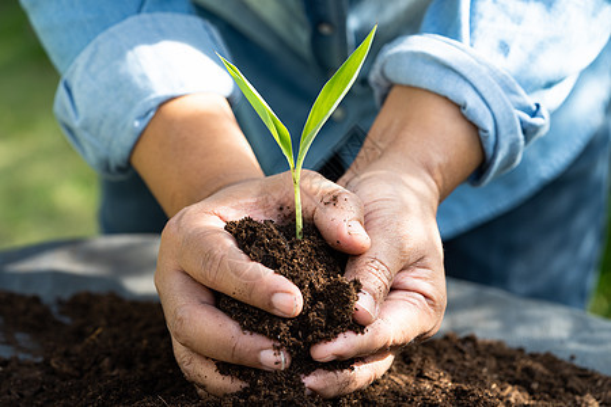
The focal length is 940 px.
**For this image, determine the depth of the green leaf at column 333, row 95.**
48.7 centimeters

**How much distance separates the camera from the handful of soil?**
50.3 centimeters

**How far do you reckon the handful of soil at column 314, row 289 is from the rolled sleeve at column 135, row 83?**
21.8 centimeters

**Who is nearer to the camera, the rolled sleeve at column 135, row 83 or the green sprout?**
the green sprout

